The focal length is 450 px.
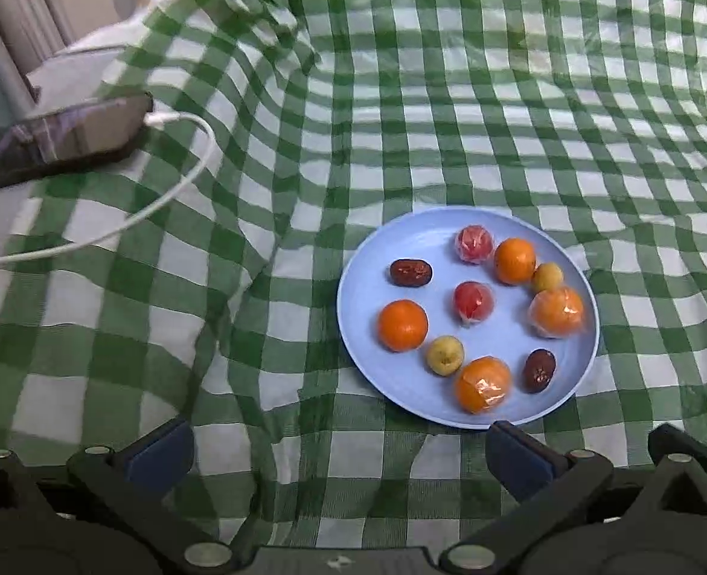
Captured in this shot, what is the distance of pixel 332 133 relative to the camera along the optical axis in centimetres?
49.6

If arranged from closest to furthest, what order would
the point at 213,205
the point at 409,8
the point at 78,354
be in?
the point at 78,354, the point at 213,205, the point at 409,8

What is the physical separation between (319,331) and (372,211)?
0.451 feet

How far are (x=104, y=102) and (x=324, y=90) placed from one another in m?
0.327

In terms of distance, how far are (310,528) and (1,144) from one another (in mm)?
358

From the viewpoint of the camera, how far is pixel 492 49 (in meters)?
0.536

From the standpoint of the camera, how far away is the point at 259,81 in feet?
1.478

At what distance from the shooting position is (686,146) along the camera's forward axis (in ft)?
1.523

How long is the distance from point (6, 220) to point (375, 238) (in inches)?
10.98

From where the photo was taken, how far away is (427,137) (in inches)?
19.18

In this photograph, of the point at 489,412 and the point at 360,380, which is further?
the point at 360,380

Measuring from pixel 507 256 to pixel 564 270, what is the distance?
0.052m

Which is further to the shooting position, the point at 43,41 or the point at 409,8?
the point at 43,41

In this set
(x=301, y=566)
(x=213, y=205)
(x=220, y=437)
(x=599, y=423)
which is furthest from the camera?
(x=213, y=205)

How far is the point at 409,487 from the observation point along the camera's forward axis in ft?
0.867

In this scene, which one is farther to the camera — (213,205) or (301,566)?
(213,205)

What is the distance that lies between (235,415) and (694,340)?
0.375 m

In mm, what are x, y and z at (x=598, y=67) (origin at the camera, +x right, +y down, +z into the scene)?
(356, -324, 526)

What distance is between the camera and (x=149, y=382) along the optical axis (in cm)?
19.9

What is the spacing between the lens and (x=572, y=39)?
1.708 feet

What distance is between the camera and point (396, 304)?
323 mm

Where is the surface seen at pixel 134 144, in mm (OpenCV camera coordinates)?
(-141, -95, 257)

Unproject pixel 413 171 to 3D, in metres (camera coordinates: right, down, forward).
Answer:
(0.063, -0.121, 0.455)
